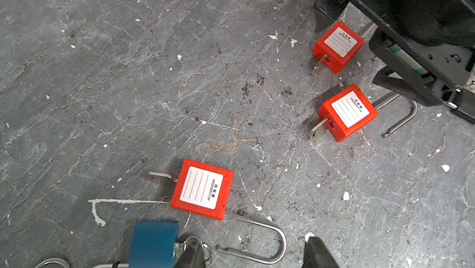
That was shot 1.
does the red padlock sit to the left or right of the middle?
right
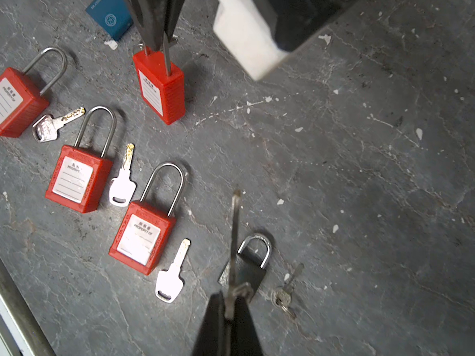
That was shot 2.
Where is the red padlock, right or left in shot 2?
left
